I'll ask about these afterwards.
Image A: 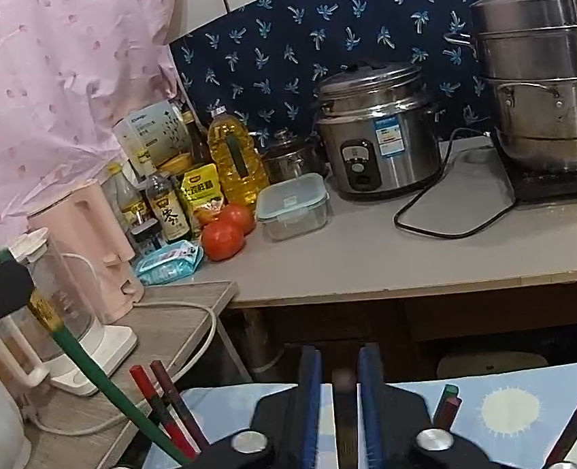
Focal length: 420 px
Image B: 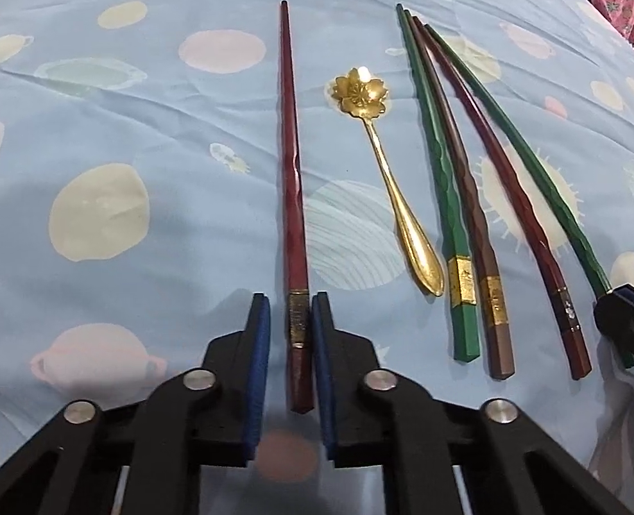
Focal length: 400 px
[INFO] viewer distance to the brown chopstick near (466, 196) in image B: 16.5 cm
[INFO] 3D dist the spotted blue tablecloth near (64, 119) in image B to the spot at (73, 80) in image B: 3.2 cm
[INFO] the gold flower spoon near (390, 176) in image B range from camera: 16.6 cm
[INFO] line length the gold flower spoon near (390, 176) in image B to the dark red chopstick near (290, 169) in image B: 4.4 cm
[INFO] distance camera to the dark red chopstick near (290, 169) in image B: 15.8 cm
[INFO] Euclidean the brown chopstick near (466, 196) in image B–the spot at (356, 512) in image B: 13.4 cm
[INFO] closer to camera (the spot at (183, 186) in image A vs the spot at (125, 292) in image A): the spot at (125, 292) in image A
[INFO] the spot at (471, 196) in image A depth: 75.3 cm
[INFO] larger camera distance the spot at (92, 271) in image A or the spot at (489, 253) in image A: the spot at (92, 271) in image A
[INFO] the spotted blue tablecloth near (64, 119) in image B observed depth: 15.5 cm
